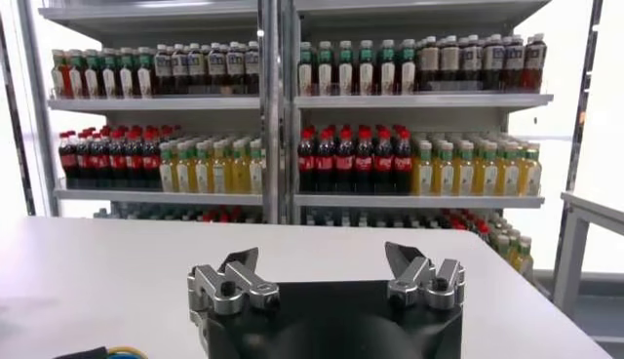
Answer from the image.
Identify whichever of pixel (567, 27) and pixel (397, 69) lies farther from the camera. Answer in a sentence. The farther one is pixel (567, 27).
Taking depth into account, what's the distance between pixel (48, 224) and pixel (397, 69) in metres? Answer in a sentence. I get 1.10m.
Which object lies further away from the lens, pixel (48, 224) or pixel (320, 167)? Tell me briefly. Pixel (320, 167), by depth.
Give the depth of pixel (118, 92) relative to the camera. I need it in metres. Tell me briefly. Looks like 1.25m.
